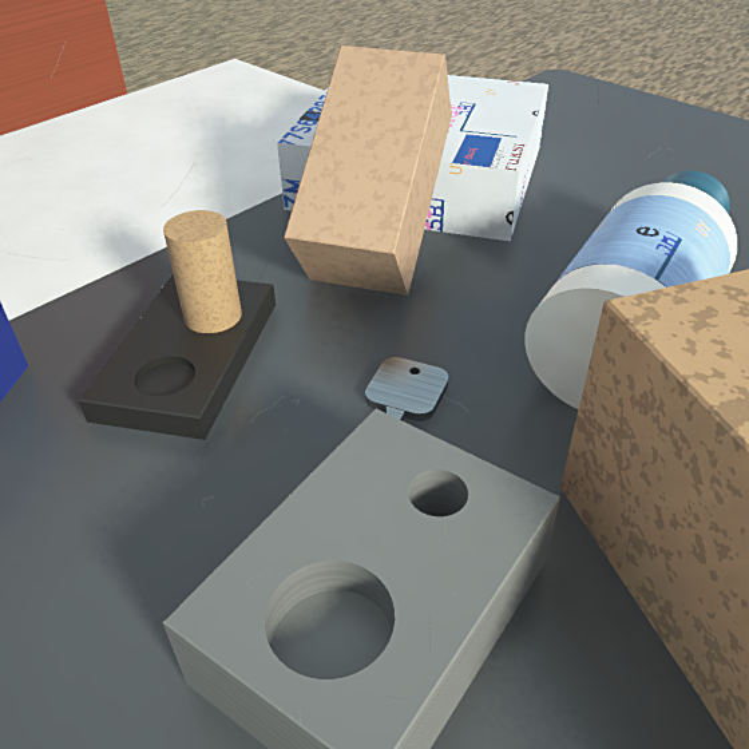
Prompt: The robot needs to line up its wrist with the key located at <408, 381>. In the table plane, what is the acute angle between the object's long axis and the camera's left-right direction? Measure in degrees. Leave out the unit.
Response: 67

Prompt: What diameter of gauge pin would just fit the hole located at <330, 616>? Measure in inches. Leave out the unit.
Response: 1.1

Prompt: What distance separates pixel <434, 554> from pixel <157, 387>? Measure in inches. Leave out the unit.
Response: 4.9

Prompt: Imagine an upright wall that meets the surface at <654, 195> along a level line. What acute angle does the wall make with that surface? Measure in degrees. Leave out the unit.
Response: 73

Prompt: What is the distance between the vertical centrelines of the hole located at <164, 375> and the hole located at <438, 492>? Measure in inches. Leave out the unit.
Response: 4.4

